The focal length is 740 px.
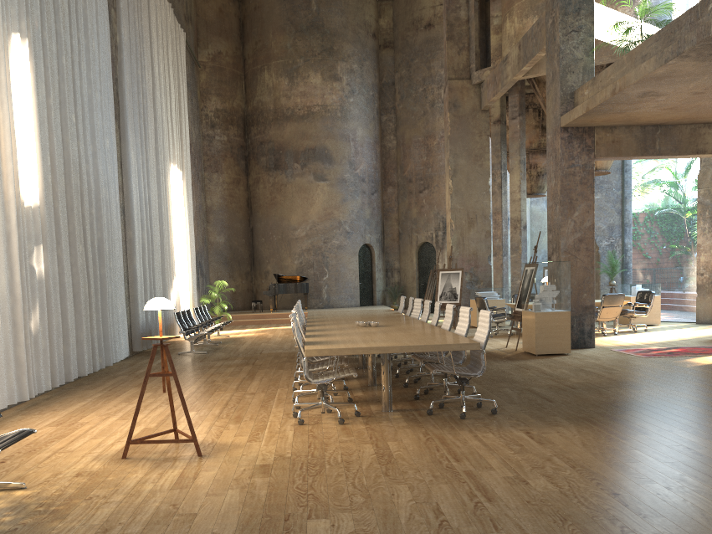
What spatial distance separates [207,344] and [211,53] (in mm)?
13942

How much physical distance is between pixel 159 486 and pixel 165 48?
16.2m

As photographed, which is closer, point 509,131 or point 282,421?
point 282,421

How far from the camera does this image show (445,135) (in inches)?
806

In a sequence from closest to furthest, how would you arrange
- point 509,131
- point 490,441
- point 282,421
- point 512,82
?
point 490,441 → point 282,421 → point 512,82 → point 509,131

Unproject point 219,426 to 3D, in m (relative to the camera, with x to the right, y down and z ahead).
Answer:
(-1.32, 1.54, 6.98)

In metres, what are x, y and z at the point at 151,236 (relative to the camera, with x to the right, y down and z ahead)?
(-4.42, -0.65, 15.96)

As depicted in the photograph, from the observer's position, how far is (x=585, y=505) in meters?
4.23

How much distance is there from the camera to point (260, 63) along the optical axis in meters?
26.9

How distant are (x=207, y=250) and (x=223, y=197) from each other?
81.7 inches

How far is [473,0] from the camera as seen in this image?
19.9 meters

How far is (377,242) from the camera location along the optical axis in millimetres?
27521

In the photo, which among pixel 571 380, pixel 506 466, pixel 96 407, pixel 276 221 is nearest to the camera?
pixel 506 466

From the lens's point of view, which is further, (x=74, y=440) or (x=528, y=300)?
(x=528, y=300)

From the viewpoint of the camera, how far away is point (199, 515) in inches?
168

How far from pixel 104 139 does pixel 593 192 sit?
847cm

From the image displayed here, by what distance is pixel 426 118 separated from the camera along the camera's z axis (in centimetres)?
2707

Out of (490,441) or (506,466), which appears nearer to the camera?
(506,466)

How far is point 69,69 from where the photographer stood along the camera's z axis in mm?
11097

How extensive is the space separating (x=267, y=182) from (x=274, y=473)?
22.2 m

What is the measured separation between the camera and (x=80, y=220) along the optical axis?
437 inches

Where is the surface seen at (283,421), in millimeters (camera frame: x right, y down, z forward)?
(-719, 1521, 7132)

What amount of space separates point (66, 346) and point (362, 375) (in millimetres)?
4127
